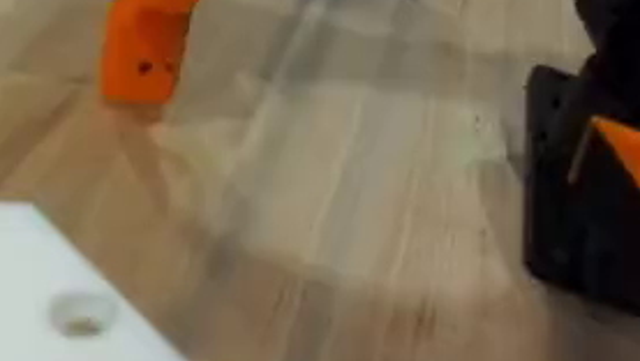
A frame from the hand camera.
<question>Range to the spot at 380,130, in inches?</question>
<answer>19.6</answer>
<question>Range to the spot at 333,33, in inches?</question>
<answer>22.2</answer>
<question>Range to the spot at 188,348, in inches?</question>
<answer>13.5</answer>
